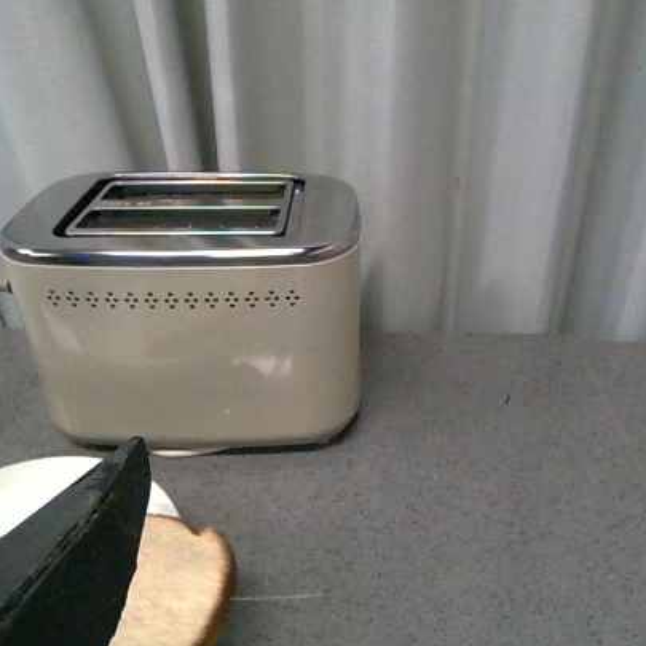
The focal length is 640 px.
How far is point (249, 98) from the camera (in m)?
0.569
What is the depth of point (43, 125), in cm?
55.0
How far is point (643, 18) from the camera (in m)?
0.537
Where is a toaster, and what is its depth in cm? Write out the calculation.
Position in the image: (187, 300)
Endpoints: (19, 311), (359, 311)
Size in pixels = 359 − 19 = 340 px
Real size ≈ 23.6 cm
Depth = focal length × real size / size in pixels = 640 × 23.6 / 340 = 44.4 cm
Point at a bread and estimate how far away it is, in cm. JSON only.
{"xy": [179, 592], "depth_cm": 31.2}
